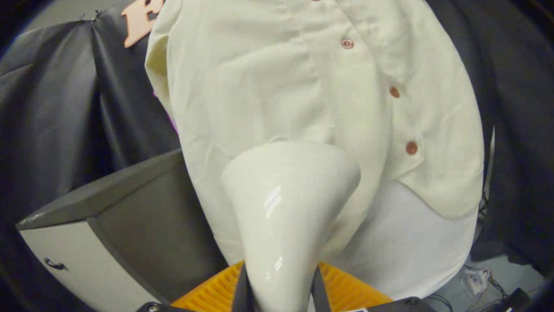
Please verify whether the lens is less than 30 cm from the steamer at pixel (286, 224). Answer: yes
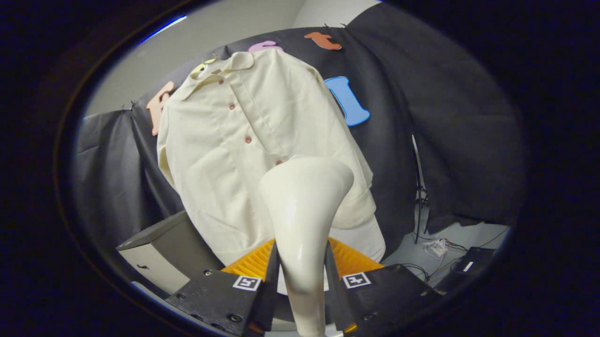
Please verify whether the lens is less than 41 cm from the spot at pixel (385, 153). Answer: no
